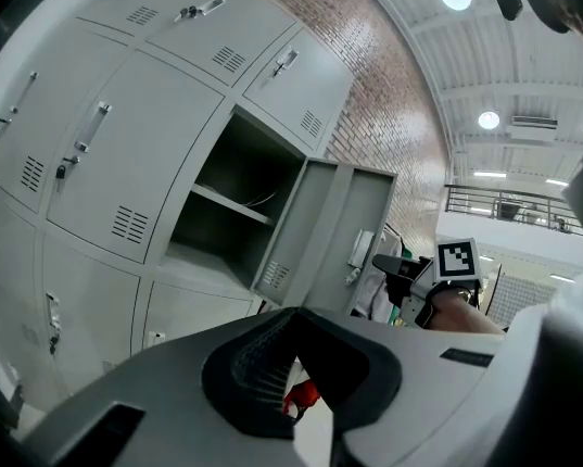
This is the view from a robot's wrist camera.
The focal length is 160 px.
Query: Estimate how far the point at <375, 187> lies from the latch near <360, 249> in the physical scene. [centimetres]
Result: 14.3 cm.
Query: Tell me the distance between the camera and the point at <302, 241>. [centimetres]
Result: 40.4 cm.
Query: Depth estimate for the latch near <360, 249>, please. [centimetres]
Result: 31.9 cm.
